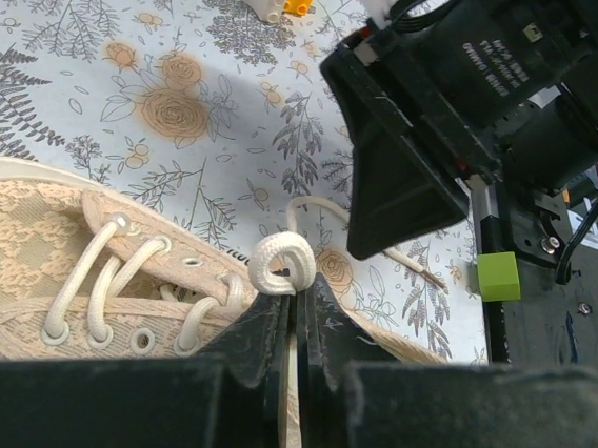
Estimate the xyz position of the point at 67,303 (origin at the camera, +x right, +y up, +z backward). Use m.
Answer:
(-0.080, -0.028, -0.157)

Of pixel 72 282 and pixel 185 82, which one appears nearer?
pixel 72 282

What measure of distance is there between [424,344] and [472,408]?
26.3cm

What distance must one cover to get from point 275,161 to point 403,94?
121 mm

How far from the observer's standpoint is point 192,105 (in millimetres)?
303

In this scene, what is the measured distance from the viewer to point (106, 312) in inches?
6.33

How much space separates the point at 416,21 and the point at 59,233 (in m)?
0.186

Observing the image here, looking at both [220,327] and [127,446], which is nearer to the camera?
[127,446]

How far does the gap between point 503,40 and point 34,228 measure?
0.685ft

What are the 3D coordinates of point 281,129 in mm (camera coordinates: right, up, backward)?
(-12, 67, -323)

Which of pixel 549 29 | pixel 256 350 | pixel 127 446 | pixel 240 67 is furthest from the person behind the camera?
pixel 240 67

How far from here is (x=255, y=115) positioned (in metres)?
0.320

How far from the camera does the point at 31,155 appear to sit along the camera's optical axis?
0.243 meters

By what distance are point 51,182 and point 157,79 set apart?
14.0 cm

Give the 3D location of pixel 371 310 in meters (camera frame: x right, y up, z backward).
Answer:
(0.044, -0.053, -0.275)

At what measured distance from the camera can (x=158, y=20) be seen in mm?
331

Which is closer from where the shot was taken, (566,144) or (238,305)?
(238,305)

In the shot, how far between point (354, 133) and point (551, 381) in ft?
0.648

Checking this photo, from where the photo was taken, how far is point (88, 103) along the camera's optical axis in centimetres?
27.3

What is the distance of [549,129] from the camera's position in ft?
1.161

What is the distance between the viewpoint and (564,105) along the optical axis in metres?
0.340

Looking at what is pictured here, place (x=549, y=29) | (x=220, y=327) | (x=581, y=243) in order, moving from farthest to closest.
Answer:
1. (x=581, y=243)
2. (x=549, y=29)
3. (x=220, y=327)

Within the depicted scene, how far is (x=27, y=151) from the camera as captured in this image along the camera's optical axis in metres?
0.243
